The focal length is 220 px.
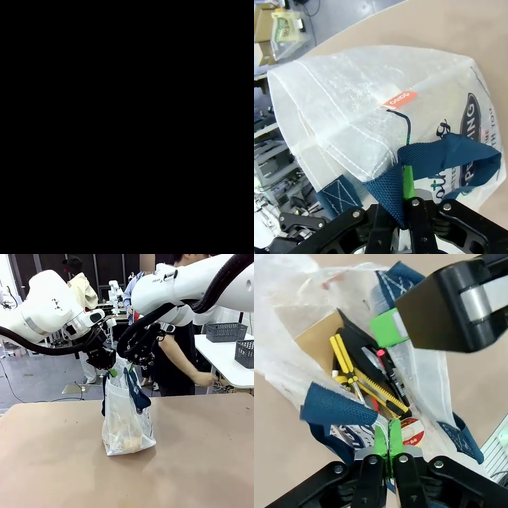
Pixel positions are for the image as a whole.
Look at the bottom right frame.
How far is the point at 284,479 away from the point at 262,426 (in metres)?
0.109

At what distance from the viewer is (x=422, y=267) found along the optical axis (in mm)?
442

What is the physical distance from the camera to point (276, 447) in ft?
1.196

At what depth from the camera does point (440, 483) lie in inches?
3.87

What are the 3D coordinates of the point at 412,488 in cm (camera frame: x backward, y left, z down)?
(-8.5, -1.2, 4.4)

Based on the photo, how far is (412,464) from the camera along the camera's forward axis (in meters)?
0.102

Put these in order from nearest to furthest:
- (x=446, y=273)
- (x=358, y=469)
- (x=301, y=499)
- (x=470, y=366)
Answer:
(x=446, y=273)
(x=301, y=499)
(x=358, y=469)
(x=470, y=366)

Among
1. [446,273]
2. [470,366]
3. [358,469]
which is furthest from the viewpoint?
[470,366]

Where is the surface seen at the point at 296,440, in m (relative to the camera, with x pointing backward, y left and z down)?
(-0.376, 0.153, 0.106)

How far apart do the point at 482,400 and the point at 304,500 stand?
494 millimetres

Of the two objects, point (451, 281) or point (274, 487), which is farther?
point (274, 487)

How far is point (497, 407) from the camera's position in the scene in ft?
1.672

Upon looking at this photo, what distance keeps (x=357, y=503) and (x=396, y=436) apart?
0.202 ft

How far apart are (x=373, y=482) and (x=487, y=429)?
1.618ft

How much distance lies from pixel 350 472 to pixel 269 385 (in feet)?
1.034

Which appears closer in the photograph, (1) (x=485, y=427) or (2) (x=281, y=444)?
(2) (x=281, y=444)

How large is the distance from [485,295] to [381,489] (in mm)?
87

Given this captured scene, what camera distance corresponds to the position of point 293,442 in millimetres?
375

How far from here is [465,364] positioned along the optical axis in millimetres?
477

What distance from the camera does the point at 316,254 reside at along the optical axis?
0.375m

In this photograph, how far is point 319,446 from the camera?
38.9cm

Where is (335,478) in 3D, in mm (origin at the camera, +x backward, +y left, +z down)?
(-99, 22, 46)

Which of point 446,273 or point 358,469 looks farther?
point 358,469
